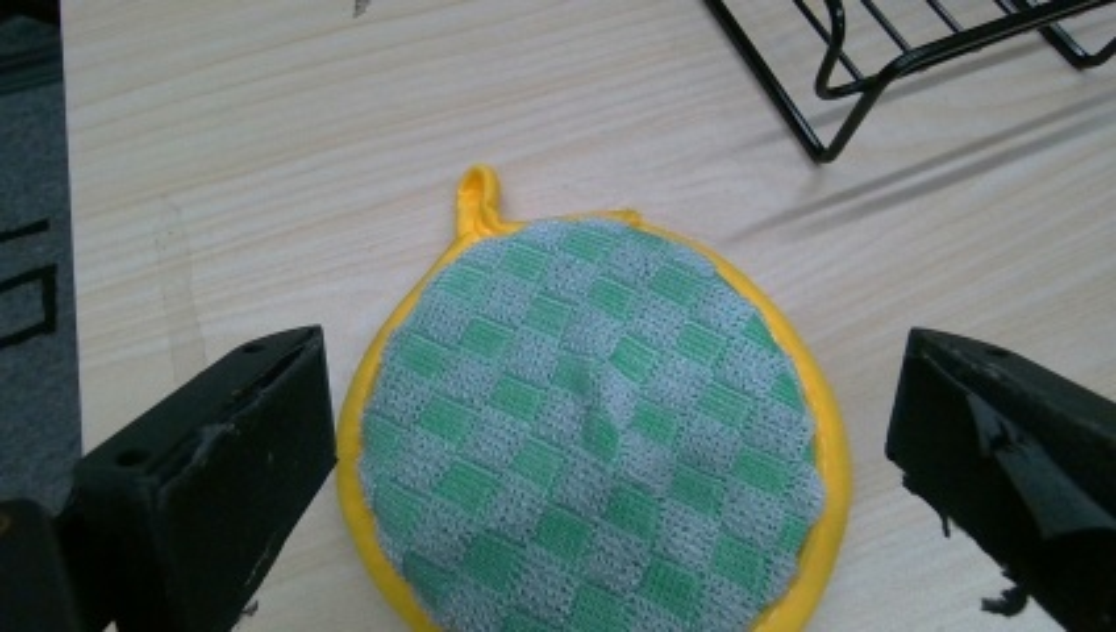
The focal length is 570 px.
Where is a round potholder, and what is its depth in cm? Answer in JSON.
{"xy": [593, 467], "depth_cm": 12.3}
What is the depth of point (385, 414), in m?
0.131
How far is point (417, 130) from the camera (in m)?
0.197
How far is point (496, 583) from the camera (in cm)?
11.8
